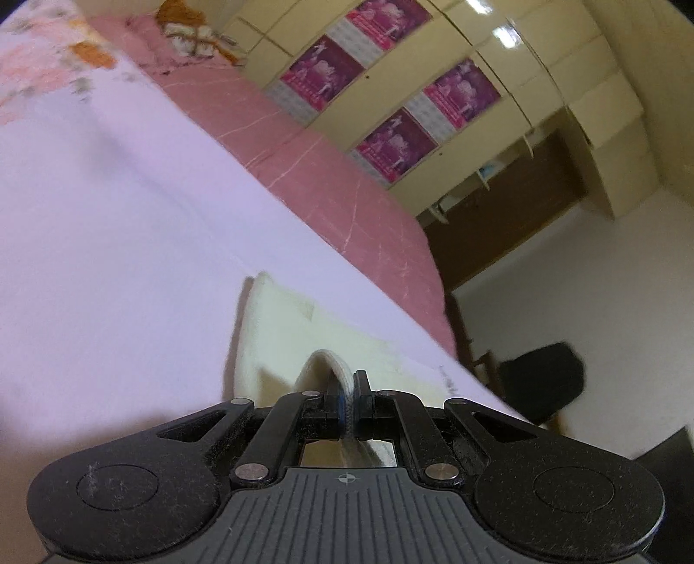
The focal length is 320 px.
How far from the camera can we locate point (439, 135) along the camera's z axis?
81.08 inches

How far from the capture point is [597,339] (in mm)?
2057

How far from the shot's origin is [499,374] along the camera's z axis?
2.41m

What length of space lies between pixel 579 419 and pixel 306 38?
328.7 centimetres

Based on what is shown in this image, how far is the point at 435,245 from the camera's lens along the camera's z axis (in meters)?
3.20

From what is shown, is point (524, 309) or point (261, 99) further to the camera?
point (524, 309)

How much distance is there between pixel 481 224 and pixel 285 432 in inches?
131.98

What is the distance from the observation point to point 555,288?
2.64 metres

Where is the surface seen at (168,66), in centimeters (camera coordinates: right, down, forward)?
(-65.5, -85.3, 81.7)

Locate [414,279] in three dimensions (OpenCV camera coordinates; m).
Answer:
(0.259, -0.087, 1.278)

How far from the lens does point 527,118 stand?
187.5 cm

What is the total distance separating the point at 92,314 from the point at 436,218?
3.09 meters

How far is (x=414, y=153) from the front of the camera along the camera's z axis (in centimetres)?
216.3

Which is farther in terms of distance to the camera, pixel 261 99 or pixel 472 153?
pixel 472 153

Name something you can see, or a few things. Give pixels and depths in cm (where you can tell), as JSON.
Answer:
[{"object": "pale floral bedsheet", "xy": [109, 242], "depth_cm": 10.4}, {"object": "pink bedspread", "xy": [313, 165], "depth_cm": 115.5}, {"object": "patterned pillow", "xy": [190, 30]}, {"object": "small cream garment", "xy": [276, 333]}]

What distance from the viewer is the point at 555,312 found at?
2.52m

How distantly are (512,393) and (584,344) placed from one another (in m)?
0.76

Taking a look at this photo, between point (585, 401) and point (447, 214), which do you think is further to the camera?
point (447, 214)
